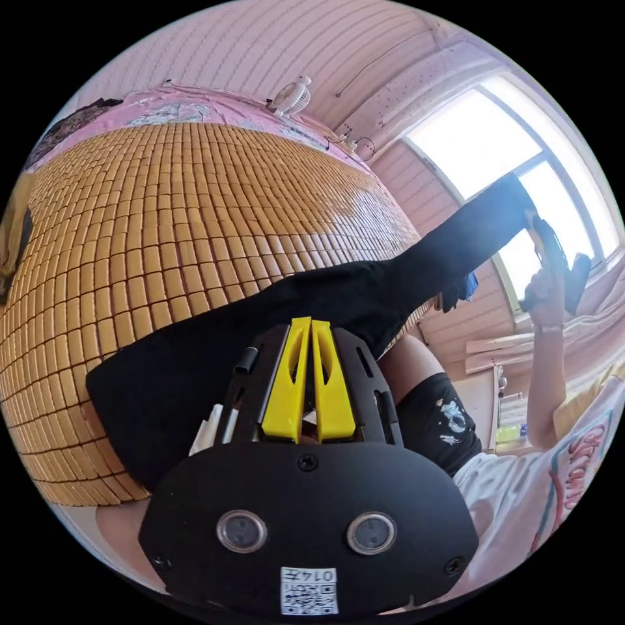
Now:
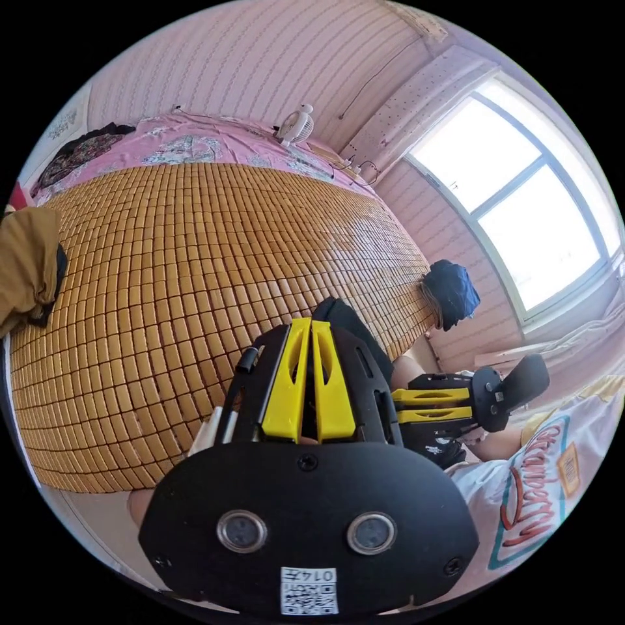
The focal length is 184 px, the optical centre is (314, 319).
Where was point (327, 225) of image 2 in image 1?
[323, 189]
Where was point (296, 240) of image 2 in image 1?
[290, 198]
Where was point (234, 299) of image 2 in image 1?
[211, 253]
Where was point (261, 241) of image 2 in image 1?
[248, 194]
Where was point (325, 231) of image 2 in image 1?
[321, 194]
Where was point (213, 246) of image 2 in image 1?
[190, 195]
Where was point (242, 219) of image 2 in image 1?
[227, 171]
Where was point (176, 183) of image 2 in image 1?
[156, 139]
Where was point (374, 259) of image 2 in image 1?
[373, 229]
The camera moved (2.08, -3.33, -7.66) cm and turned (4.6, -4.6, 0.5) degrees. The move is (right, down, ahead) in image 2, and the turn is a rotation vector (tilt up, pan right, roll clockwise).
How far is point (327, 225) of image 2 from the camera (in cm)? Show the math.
Same point in image 1: (323, 189)
Lens distortion: too large to triangulate
Depth ≈ 56.3 cm
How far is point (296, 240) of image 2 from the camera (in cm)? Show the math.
Same point in image 1: (290, 198)
Lens distortion: too large to triangulate
Depth ≈ 45.8 cm
